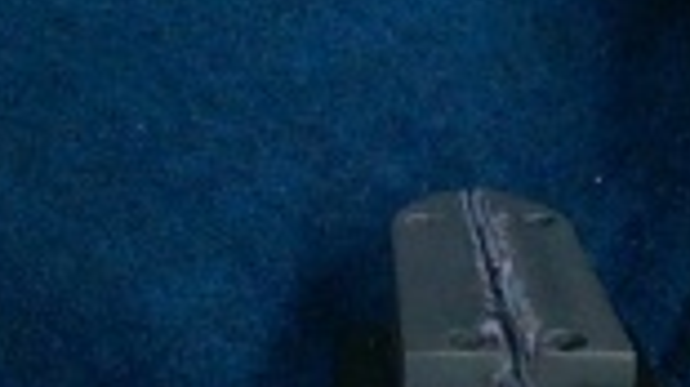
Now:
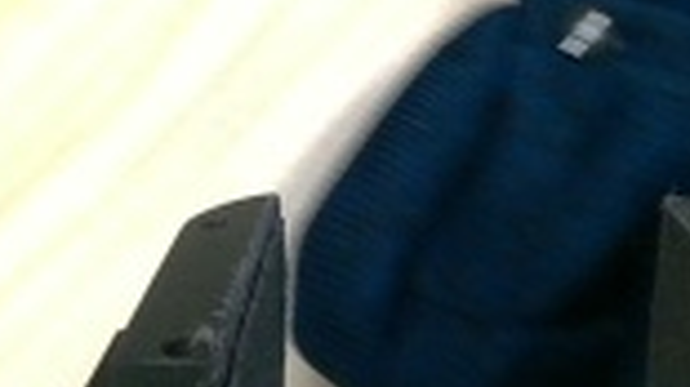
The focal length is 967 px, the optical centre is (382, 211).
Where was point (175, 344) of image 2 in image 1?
on the gripper
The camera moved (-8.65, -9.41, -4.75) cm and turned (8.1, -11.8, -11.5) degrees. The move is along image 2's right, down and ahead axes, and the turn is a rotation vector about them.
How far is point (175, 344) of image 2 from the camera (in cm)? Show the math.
Same point in image 1: it moves with the camera, so can't triangulate
Depth ~ 7.6 cm
